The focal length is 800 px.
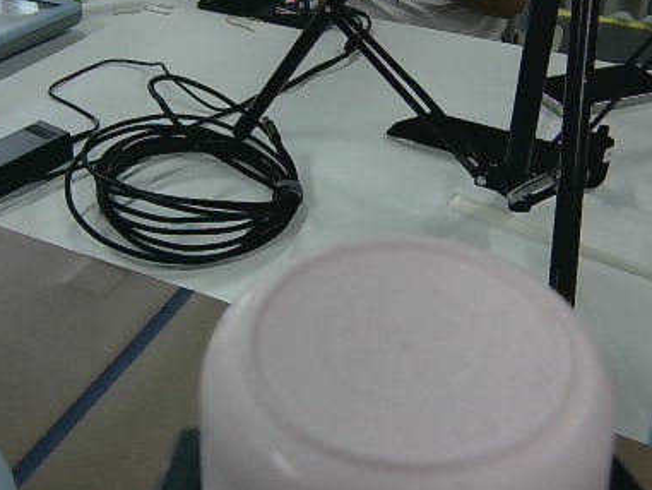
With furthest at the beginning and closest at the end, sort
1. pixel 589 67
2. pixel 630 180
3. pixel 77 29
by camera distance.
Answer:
pixel 77 29
pixel 630 180
pixel 589 67

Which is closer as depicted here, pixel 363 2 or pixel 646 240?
pixel 646 240

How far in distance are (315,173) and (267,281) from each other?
65.6 centimetres

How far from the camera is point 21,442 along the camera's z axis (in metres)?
0.415

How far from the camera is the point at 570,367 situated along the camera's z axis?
0.109 m

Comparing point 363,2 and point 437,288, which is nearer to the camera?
point 437,288

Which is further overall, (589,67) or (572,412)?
(589,67)

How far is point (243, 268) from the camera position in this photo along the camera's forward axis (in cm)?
65.2

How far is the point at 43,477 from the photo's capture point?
15.74 inches

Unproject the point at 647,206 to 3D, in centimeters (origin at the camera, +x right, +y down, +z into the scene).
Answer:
(29.6, -3.6, 73.3)

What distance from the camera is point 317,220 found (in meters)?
0.709

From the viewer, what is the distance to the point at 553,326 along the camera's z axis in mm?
114

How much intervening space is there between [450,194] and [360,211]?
92 millimetres

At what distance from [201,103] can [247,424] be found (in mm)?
812

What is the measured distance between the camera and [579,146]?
0.465 metres

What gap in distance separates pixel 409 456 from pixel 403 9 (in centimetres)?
131.1

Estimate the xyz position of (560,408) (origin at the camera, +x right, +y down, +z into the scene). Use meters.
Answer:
(0.030, 0.021, 0.105)

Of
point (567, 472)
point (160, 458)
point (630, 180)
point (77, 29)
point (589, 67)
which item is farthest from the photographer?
point (77, 29)

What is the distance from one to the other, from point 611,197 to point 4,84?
67.5 centimetres

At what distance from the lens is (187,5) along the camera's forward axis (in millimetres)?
1121

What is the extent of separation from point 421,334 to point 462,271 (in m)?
0.015

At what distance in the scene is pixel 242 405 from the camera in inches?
4.18

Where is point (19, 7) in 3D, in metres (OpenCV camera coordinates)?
(-0.401, -0.310, 1.020)
